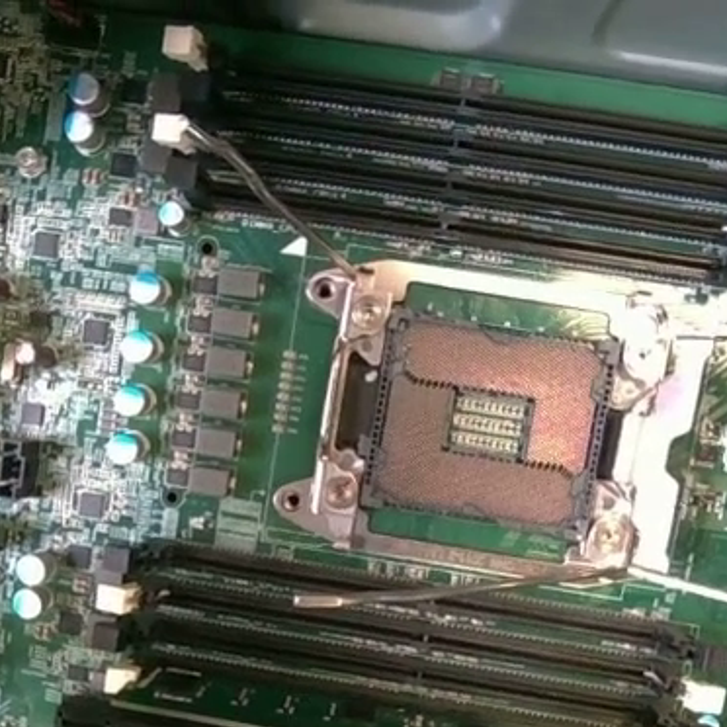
How much jaw opening does the square processor socket require?
Answer:
5.8 cm wide.
